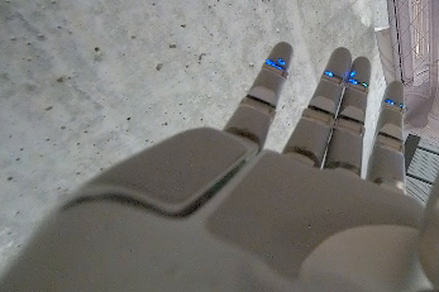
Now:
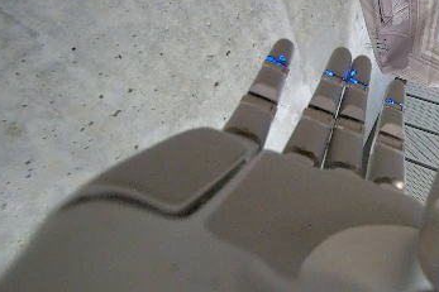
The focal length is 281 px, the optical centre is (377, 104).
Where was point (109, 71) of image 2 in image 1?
[155, 137]
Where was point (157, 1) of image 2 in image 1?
[205, 72]
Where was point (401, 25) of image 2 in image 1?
[421, 87]
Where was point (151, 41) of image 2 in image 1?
[194, 108]
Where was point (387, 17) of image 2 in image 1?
[408, 78]
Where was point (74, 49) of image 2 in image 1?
[128, 119]
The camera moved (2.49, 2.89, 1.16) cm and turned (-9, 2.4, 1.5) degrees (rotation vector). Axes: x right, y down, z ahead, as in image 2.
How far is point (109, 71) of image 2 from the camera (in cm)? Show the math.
Same point in image 1: (155, 137)
Lens distortion: small
Corrected for the turn = (155, 137) rotated by (9, -2.4, -1.5) degrees = (137, 99)
Disparity in x = 137 − 109 = 28 px
Pixels from centre = 137 − 377 = -240 px
Depth = (focal length × move right − pixels from centre × move ahead) / disparity = (281 × 2.49 − (-240) × 1.16) / 28 = (699.69 − (-278.4)) / 28 = 978.09 / 28 = 34.9 cm
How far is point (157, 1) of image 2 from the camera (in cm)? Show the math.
Same point in image 1: (205, 72)
Lens distortion: small, but non-square pixels can throw off triangulation
Depth ≈ 37.9 cm
